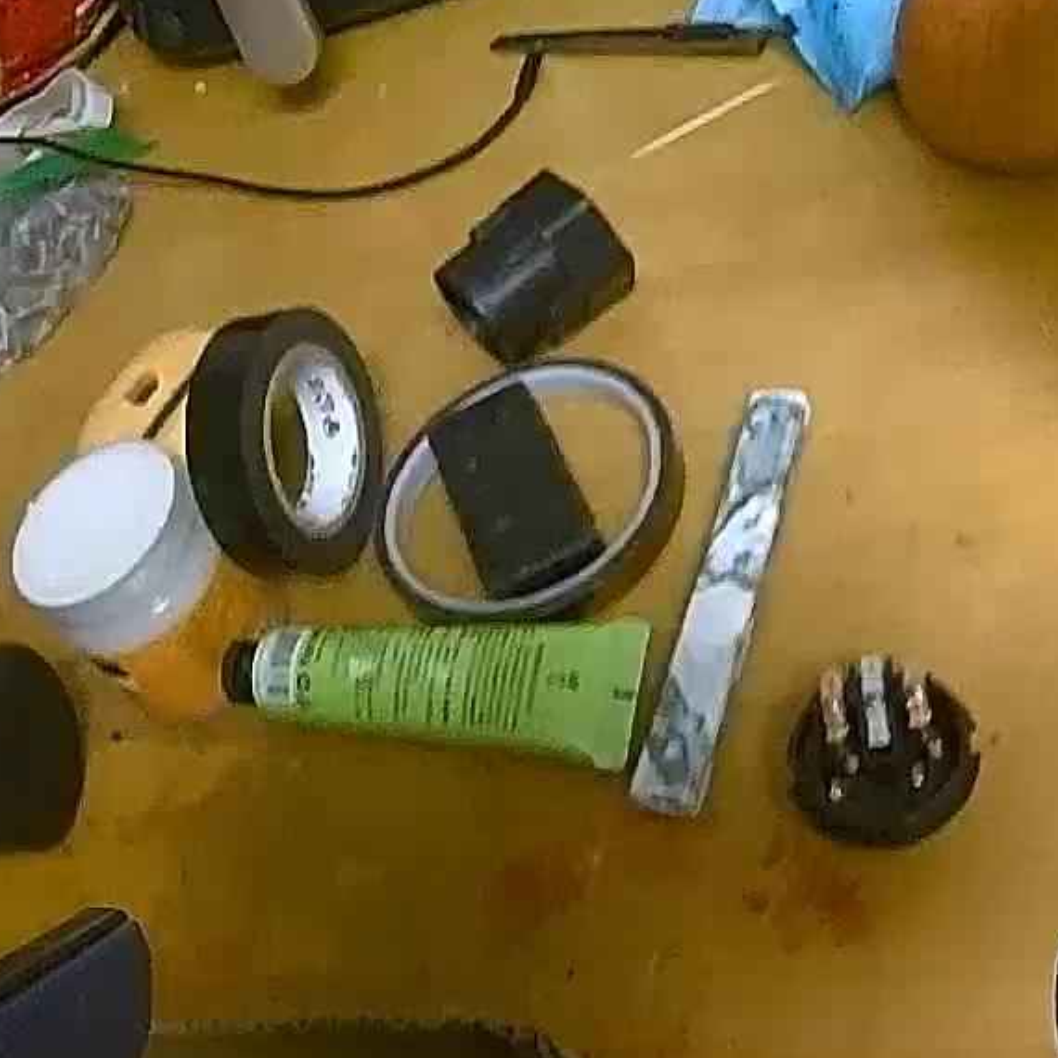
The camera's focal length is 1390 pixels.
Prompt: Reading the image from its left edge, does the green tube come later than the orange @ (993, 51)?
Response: no

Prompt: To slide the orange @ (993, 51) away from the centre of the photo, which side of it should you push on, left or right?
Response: left

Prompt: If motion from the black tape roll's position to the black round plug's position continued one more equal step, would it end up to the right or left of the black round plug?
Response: right

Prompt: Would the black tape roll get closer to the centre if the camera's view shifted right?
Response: no

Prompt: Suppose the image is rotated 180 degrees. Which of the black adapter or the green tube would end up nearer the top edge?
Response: the green tube

